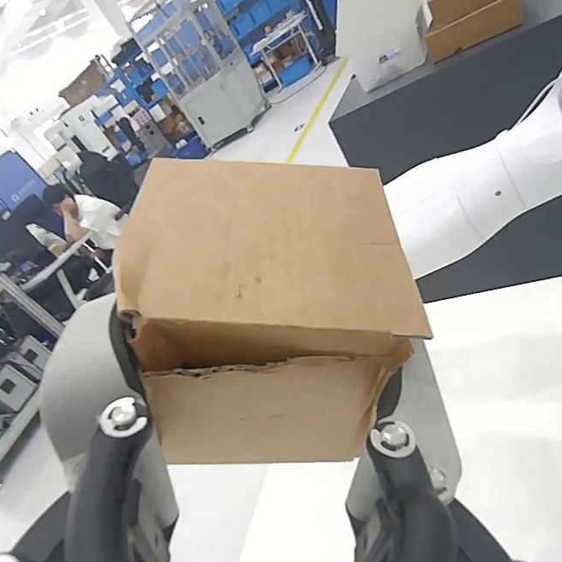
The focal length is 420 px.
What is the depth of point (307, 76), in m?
6.35
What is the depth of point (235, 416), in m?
0.12
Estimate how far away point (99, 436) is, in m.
0.08
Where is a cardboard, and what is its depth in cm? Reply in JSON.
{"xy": [271, 307], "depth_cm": 10.1}
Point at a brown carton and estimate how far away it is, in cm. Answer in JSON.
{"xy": [501, 15], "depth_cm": 89.0}
